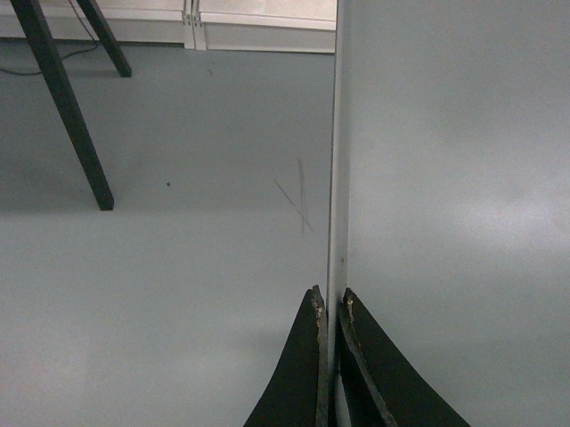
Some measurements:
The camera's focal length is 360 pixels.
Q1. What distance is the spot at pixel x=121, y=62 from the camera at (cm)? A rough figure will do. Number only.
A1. 118

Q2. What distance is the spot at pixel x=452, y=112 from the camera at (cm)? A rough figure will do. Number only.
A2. 13

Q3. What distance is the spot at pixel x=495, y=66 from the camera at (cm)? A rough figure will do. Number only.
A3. 14

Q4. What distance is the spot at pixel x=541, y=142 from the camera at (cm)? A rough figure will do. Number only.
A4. 12

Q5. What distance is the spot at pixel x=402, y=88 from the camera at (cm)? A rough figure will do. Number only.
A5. 13

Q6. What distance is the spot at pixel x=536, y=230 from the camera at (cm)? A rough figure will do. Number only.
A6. 11

